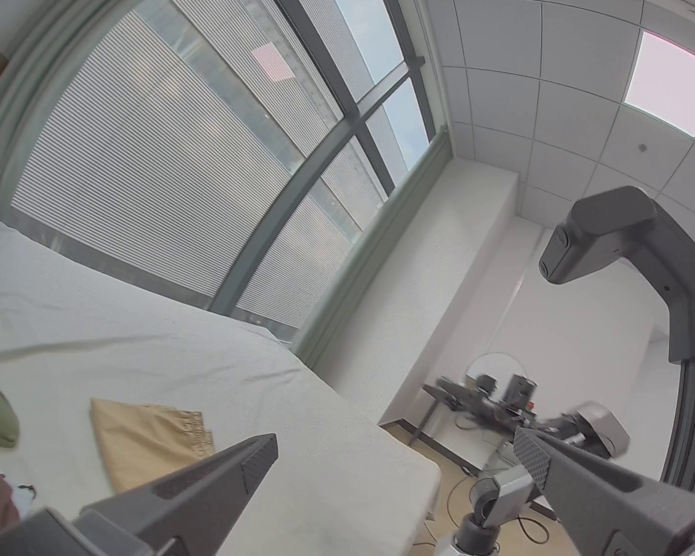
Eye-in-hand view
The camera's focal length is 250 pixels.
Input: Give me the depth of the spot at (387, 92).
A. 3.62 meters B. 2.51 meters C. 1.74 meters
Output: C.
Input: Report the point-to-point distance between the spot at (387, 92) and the spot at (490, 113).
A. 6.98 meters B. 3.59 meters C. 1.85 meters D. 0.95 meters
Output: D.
Input: please estimate depth for the spot at (275, 234)
A. 1.61 meters B. 1.04 meters
Output: A.
Input: Distance of the spot at (308, 266) from the lens?
A. 1.99 meters B. 0.68 meters C. 1.16 meters D. 3.43 meters
Output: A.
Input: How far is it from the spot at (164, 239) over to the spot at (308, 266)?
A. 1.02 meters B. 3.14 meters C. 1.79 meters D. 5.51 meters
Output: A.
Input: Which has the lower depth value, the spot at (490, 113) or the spot at (476, 317)?
A. the spot at (490, 113) B. the spot at (476, 317)
Output: A.
Input: How far away from the viewer does the spot at (475, 456) sit?
A. 0.58 meters B. 3.68 meters C. 1.99 meters D. 1.07 meters
Output: C.
Input: Guess how far the spot at (164, 239) is from the lens.
A. 1.24 meters B. 0.60 meters
Output: A.
